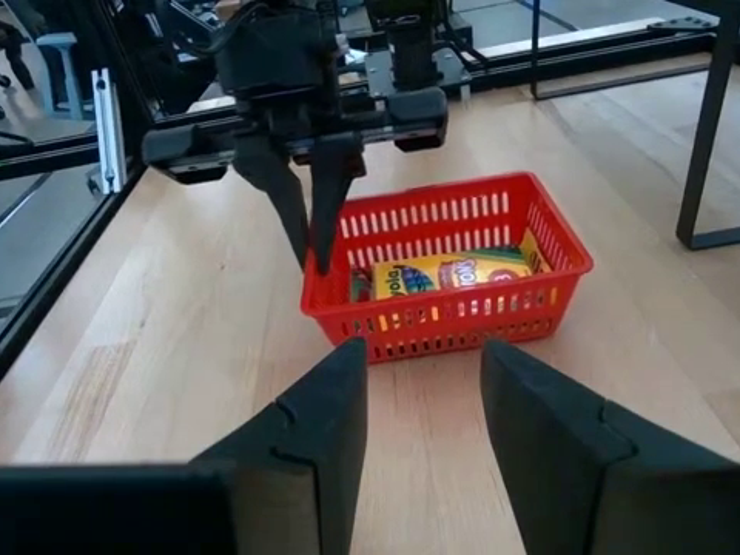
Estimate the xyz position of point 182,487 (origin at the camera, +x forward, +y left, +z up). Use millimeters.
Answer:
(35, 13, -14)

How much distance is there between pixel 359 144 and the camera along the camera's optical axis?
293 mm

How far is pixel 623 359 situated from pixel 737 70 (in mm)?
481

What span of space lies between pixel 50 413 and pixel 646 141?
1.727 ft

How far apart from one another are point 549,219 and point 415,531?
18.6 cm

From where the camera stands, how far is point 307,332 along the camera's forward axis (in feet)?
1.097

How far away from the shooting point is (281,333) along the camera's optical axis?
33.8 cm

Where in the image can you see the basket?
[447,278]

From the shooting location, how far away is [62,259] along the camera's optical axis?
1.529 feet

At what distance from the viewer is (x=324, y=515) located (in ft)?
0.198

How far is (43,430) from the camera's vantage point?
1.005 ft

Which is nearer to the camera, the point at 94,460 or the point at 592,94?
the point at 94,460

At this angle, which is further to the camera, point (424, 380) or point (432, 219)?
point (432, 219)

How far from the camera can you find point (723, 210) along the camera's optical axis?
1.179ft

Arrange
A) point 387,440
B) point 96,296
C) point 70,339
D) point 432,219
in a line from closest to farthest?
point 387,440 → point 432,219 → point 70,339 → point 96,296

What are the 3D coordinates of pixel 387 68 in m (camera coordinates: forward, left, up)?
(0.663, -0.024, 0.278)

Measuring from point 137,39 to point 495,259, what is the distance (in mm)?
552

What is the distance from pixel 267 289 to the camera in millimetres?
379
